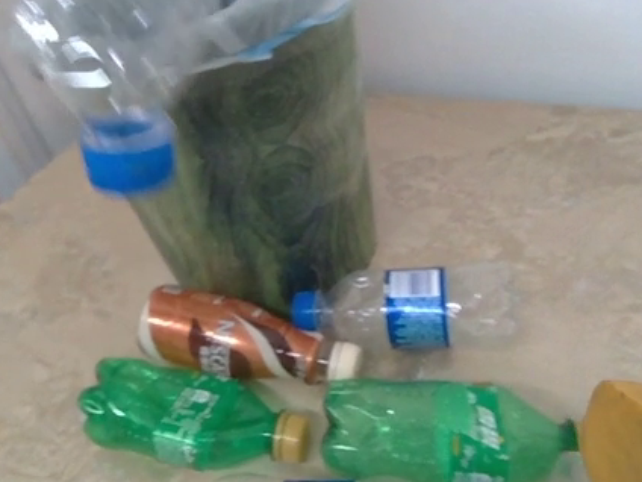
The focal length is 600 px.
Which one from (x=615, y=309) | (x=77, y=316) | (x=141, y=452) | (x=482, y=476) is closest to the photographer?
(x=482, y=476)

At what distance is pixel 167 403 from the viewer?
0.402 meters

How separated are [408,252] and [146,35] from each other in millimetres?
387

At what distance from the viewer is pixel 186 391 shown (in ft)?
1.354

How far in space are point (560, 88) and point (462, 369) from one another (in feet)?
1.207

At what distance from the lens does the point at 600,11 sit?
1.879 feet

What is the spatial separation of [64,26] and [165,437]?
0.956 feet

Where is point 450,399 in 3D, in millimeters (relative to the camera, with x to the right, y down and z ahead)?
(74, 90, 355)

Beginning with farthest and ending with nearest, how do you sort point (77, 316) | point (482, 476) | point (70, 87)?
point (77, 316), point (482, 476), point (70, 87)

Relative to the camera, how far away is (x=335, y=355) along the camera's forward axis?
16.55 inches

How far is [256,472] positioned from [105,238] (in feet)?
1.080

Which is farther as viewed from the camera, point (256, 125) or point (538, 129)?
point (538, 129)

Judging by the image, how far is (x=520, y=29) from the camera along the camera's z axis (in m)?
0.622

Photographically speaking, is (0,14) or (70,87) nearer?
(70,87)

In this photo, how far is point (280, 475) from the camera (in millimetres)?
397

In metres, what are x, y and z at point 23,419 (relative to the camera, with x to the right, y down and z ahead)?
(-0.236, 0.141, 0.468)

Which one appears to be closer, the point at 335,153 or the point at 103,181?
the point at 103,181

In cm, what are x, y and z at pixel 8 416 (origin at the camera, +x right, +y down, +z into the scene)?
(-25.2, 14.0, 47.4)

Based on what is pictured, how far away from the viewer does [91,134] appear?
181mm

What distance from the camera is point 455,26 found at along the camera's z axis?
651 millimetres

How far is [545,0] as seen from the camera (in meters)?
0.589

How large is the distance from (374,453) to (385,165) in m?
0.340

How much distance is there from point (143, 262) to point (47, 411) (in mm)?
164
